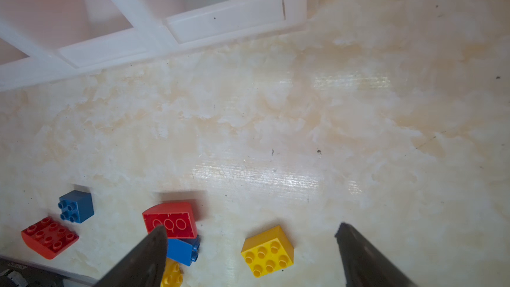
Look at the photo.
If the items were listed from top to bottom as they appear in the image, would the blue square plastic brick at 76,204 come before the yellow lego at 268,250?
Yes.

Treating the image as a 2D array with row 0 at the bottom, is the yellow lego at 268,250 in a lower-numbered row than the blue square plastic brick at 76,204?
Yes.

From the wrist camera's view, if the gripper slides right, is it moving toward or away from the long red plastic brick at 47,237?
Away from.

If the yellow lego at 268,250 were packed so it is in the same image column as the blue square plastic brick at 76,204, would that mean pushing it left?
Yes.

Is the long red plastic brick at 47,237's pixel x-coordinate less than half the image width?
Yes.

Measuring the blue square plastic brick at 76,204's sideways offset from the gripper along the camera's left-to-right axis, is it negative or positive?
Negative.

